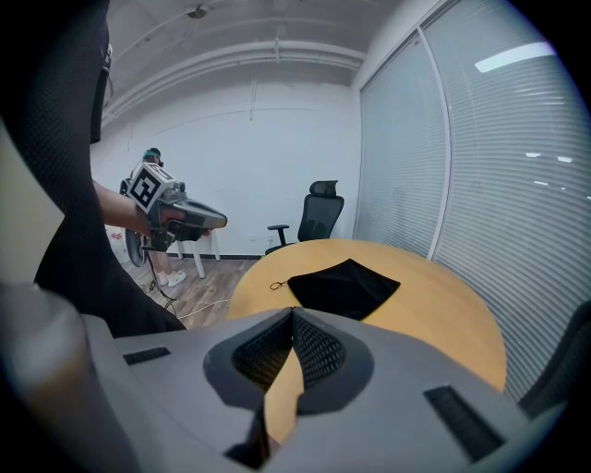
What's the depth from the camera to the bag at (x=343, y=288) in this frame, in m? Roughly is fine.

Around 0.42 m.

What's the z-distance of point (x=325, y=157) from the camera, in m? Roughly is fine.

Around 1.52 m.

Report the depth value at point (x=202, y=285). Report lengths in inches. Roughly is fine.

Around 55 in.

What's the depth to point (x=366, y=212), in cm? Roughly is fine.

Around 141 cm.

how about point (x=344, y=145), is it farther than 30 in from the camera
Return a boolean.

True

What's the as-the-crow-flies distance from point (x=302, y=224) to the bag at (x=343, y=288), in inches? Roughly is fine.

Around 47 in.

